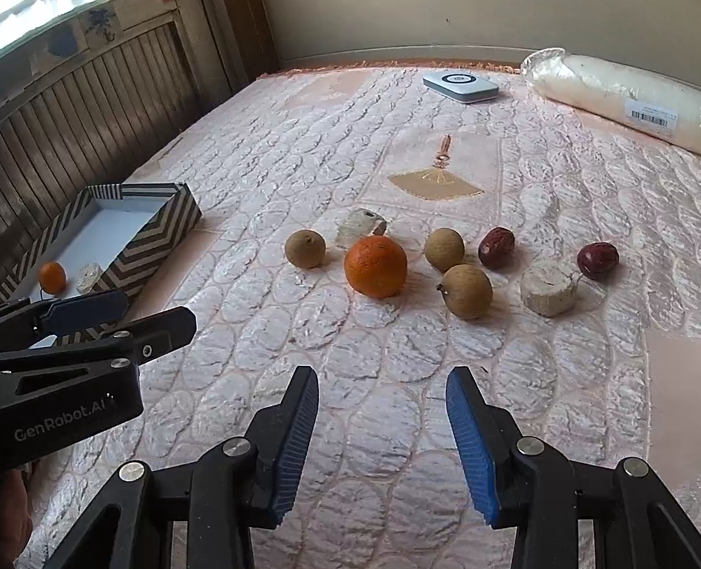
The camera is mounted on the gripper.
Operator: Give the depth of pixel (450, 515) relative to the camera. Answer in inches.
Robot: About 4.7 inches from the camera.
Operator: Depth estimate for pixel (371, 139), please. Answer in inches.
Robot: I'd say 13.2 inches.
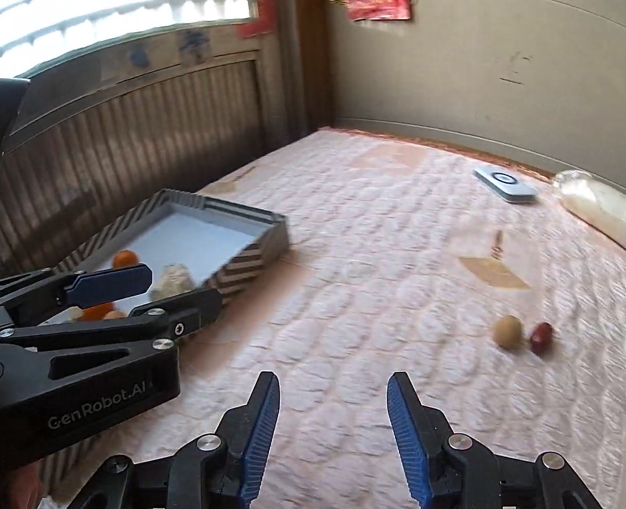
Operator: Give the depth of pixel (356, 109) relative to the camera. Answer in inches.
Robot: About 32.0 inches from the camera.
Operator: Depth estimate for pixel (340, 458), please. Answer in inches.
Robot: I'd say 6.0 inches.
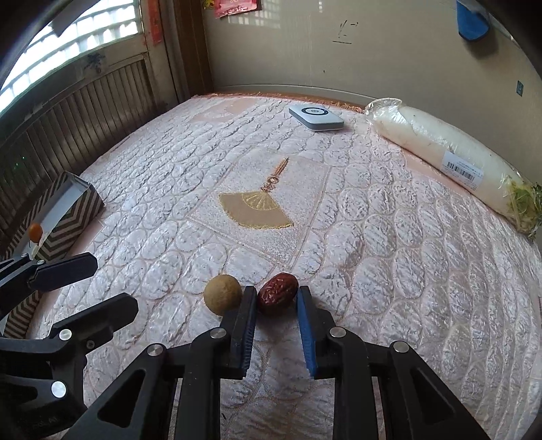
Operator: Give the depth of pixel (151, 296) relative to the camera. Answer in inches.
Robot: About 5.2 inches from the camera.
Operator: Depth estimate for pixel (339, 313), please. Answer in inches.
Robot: I'd say 4.7 inches.
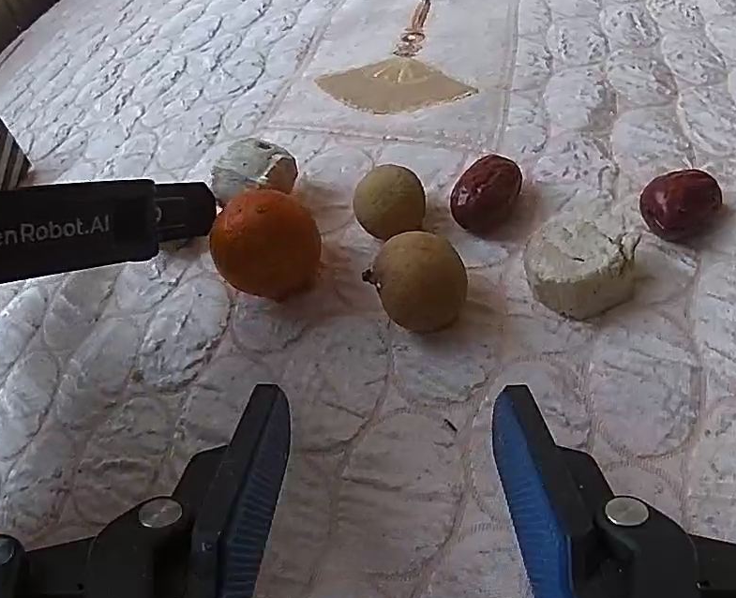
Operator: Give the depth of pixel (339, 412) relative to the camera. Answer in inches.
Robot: About 6.1 inches from the camera.
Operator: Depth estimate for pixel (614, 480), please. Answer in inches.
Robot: I'd say 5.0 inches.
